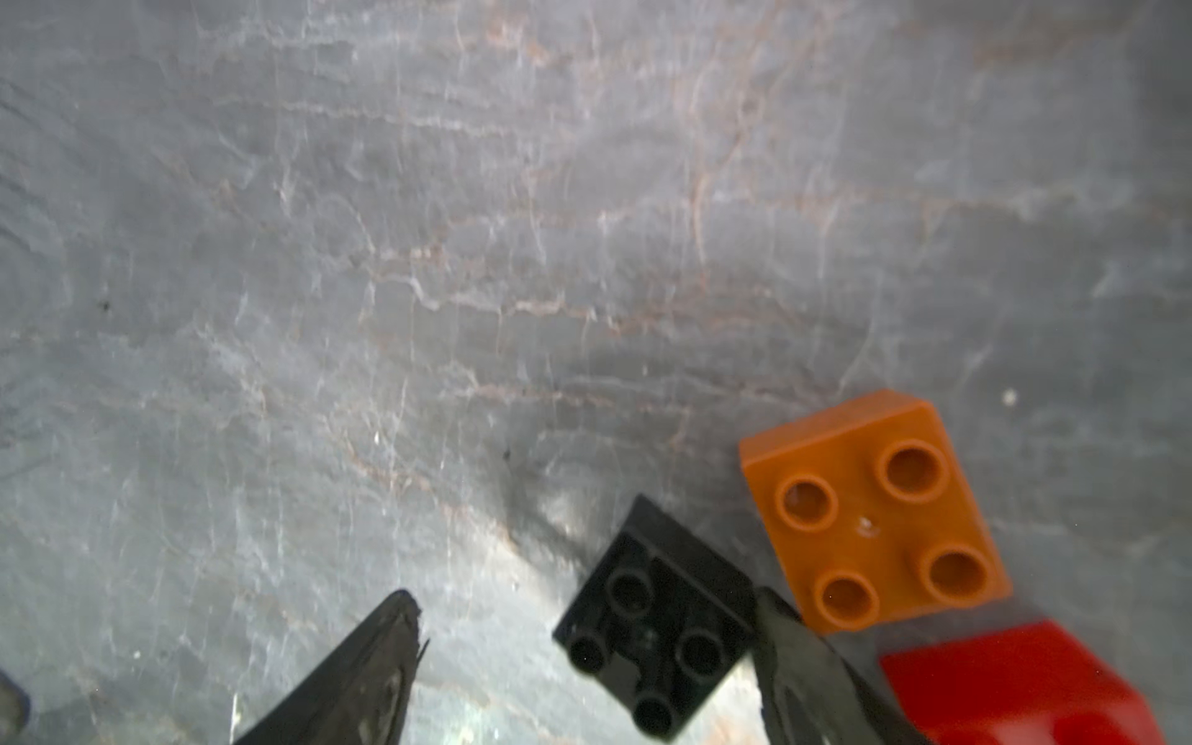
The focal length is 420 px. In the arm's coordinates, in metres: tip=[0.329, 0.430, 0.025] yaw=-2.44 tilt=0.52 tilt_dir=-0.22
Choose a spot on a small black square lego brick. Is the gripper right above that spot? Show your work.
Small black square lego brick: pixel (656, 619)
Spot straight below the gripper: (586, 609)
Error right in the picture: about 0.017 m
Error up in the picture: about 0.003 m
Picture right, in the arm's axes = (cos(yaw), sin(yaw)) = (cos(-2.44), sin(-2.44)) = (-0.764, -0.645)
Picture up, in the arm's axes = (-sin(yaw), cos(yaw)) = (0.645, -0.764)
Move = error right * picture right + error up * picture up = 0.017 * (-0.764, -0.645) + 0.003 * (0.645, -0.764) = (-0.011, -0.013) m
Goal = tip + move = (0.329, 0.430) + (-0.011, -0.013) = (0.318, 0.417) m
Length of the move = sqrt((-0.011)^2 + (-0.013)^2) = 0.017 m
Lined up (within 0.02 m)? 0.017 < 0.02, so yes
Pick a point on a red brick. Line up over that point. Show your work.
Red brick: pixel (1019, 684)
Spot straight below the gripper: (586, 609)
Error right in the picture: about 0.079 m
Error up in the picture: about 0.000 m
Picture right, in the arm's axes = (cos(yaw), sin(yaw)) = (cos(-2.44), sin(-2.44)) = (-0.764, -0.645)
Picture up, in the arm's axes = (-sin(yaw), cos(yaw)) = (0.645, -0.764)
Move = error right * picture right + error up * picture up = 0.079 * (-0.764, -0.645) + 0.000 * (0.645, -0.764) = (-0.060, -0.051) m
Goal = tip + move = (0.329, 0.430) + (-0.060, -0.051) = (0.269, 0.379) m
Length of the move = sqrt((-0.060)^2 + (-0.051)^2) = 0.079 m
Already lined up (within 0.02 m)? 0.079 >= 0.02, so no
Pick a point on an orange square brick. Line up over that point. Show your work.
Orange square brick: pixel (870, 510)
Spot straight below the gripper: (586, 609)
Error right in the picture: about 0.054 m
Error up in the picture: about 0.029 m
Picture right, in the arm's axes = (cos(yaw), sin(yaw)) = (cos(-2.44), sin(-2.44)) = (-0.764, -0.645)
Picture up, in the arm's axes = (-sin(yaw), cos(yaw)) = (0.645, -0.764)
Move = error right * picture right + error up * picture up = 0.054 * (-0.764, -0.645) + 0.029 * (0.645, -0.764) = (-0.023, -0.057) m
Goal = tip + move = (0.329, 0.430) + (-0.023, -0.057) = (0.306, 0.373) m
Length of the move = sqrt((-0.023)^2 + (-0.057)^2) = 0.061 m
Already lined up (within 0.02 m)? 0.061 >= 0.02, so no
